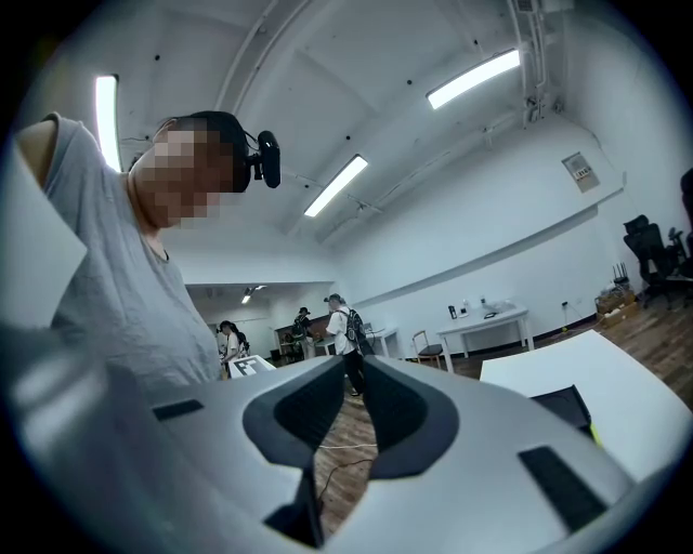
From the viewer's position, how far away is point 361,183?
2594mm

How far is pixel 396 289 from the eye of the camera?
297.1 centimetres

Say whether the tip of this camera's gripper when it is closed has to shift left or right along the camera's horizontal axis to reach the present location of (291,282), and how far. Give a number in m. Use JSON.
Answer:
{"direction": "left", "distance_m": 1.238}

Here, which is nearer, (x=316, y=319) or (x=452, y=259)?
(x=452, y=259)

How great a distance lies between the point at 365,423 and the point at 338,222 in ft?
11.273

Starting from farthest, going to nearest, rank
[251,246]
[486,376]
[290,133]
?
[251,246] > [290,133] > [486,376]

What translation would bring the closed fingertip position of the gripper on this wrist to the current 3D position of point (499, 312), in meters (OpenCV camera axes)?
(1.607, 0.370, 1.311)

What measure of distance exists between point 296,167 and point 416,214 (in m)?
2.085

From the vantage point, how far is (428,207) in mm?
2475

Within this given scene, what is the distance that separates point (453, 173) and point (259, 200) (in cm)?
328.3

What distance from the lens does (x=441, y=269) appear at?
241.6cm

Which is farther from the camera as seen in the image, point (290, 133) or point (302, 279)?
point (302, 279)

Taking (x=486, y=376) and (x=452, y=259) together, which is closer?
(x=486, y=376)

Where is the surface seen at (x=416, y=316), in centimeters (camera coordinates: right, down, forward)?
(110.7, 77.0, 277.8)

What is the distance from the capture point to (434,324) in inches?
100.39

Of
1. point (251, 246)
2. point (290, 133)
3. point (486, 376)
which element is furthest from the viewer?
point (251, 246)

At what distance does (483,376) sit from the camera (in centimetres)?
54.9

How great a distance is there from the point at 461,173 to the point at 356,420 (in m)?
3.676

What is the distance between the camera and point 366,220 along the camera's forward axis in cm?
333.8

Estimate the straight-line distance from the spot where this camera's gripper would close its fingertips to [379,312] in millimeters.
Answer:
3336

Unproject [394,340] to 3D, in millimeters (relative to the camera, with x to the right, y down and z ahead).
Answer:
(797, 1339, 3082)

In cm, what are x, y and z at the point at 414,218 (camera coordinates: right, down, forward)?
(103.1, -98.0, 265.6)

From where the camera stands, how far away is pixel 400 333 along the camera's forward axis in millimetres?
3004

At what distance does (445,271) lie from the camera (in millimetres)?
2368

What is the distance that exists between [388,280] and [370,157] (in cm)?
215.2

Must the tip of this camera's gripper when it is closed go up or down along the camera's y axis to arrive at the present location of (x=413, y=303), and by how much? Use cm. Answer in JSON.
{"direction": "down", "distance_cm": 48.2}

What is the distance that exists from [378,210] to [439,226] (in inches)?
45.81
